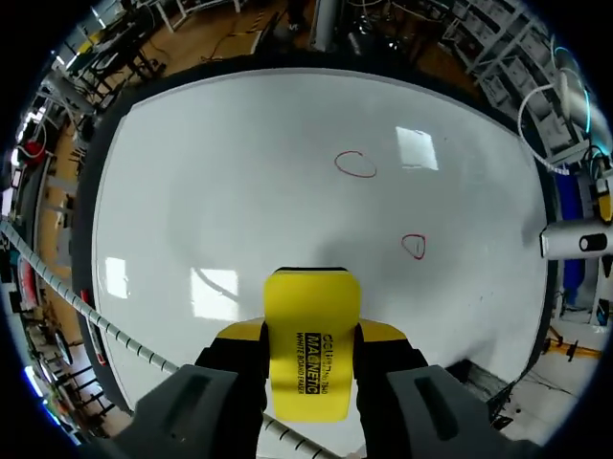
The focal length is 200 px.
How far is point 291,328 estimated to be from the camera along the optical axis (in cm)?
9.1

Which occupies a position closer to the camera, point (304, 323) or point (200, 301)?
point (304, 323)

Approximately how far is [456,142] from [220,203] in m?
0.31

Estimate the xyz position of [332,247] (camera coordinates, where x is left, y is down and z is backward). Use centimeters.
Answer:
(-2.0, 1.2, -18.8)

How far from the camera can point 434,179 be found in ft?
0.66

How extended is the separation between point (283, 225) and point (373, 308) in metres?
0.12

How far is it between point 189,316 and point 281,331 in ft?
0.48

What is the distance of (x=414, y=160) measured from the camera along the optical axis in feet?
0.66

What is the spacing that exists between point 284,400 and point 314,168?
0.636ft

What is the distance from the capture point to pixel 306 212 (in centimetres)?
19.0

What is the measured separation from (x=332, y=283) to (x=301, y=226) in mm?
101

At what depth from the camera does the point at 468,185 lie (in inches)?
8.01

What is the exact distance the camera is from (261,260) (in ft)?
0.60

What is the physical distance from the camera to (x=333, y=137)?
19.9cm

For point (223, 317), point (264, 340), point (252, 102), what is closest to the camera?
point (264, 340)

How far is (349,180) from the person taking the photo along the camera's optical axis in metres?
0.20

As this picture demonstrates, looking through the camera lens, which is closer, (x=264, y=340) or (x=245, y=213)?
(x=264, y=340)

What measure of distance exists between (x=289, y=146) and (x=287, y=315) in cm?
16.7

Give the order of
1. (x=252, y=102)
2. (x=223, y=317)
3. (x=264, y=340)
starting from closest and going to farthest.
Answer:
1. (x=264, y=340)
2. (x=223, y=317)
3. (x=252, y=102)

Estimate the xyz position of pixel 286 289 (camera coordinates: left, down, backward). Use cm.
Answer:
(1.2, 2.6, -9.4)

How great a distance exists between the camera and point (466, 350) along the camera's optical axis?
18.3 centimetres

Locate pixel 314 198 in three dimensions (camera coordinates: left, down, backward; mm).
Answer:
(-3, -34, -191)

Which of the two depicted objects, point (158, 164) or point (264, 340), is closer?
point (264, 340)
